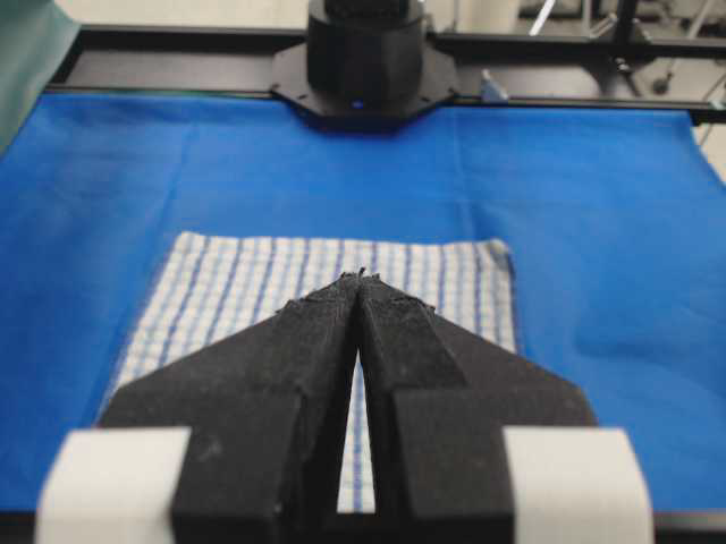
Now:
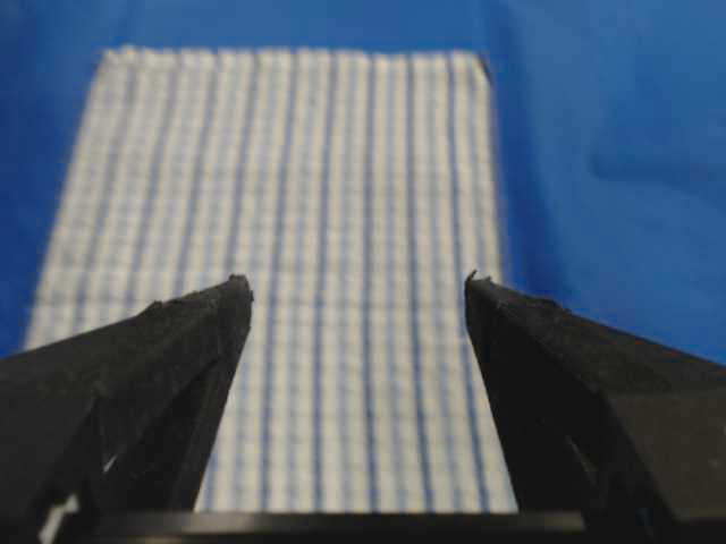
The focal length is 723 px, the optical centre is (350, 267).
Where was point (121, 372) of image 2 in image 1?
on the gripper
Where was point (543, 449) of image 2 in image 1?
on the gripper
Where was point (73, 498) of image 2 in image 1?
on the gripper
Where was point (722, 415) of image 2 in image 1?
on the gripper
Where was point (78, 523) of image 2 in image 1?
on the gripper
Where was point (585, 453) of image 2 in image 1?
on the gripper
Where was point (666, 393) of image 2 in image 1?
on the gripper
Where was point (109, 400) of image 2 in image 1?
on the gripper
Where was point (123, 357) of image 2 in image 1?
on the gripper
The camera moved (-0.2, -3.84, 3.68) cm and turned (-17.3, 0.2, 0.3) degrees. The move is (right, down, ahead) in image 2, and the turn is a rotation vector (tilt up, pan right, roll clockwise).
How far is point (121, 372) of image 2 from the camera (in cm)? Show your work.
In image 1: it moves with the camera, so can't triangulate
Depth by eye ≈ 10.2 cm
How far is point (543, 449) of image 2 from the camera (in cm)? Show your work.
In image 1: it moves with the camera, so can't triangulate
Depth by eye ≈ 12.9 cm
